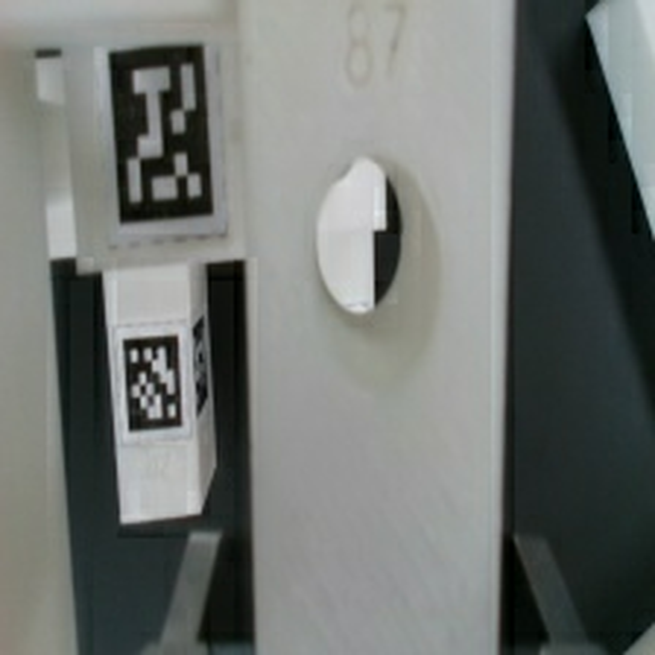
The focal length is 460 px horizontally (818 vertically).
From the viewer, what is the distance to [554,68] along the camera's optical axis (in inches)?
7.52

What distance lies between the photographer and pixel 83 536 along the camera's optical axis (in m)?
0.210

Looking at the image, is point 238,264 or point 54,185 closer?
point 54,185

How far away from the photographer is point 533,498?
0.208m

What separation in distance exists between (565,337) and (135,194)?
0.176 metres

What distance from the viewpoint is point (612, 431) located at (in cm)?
20.6

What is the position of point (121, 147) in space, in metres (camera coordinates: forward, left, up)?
(0.105, 0.048, 0.022)

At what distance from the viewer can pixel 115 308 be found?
0.596ft

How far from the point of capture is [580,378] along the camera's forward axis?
0.203 metres

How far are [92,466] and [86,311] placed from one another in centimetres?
3.9

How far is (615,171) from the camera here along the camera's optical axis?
0.195m

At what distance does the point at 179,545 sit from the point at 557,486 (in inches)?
6.71

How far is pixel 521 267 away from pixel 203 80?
0.480 feet

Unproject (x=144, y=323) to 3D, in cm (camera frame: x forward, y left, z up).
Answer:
(18.2, 7.4, 0.0)

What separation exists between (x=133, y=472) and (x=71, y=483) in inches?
1.68

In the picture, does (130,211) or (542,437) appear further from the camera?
(542,437)

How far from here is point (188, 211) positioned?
10.6 centimetres

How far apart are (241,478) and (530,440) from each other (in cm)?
12.9

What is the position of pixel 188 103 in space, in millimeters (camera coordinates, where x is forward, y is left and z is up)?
(104, 32, 28)

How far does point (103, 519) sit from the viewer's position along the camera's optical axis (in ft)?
0.687

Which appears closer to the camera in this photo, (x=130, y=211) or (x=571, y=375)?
(x=130, y=211)
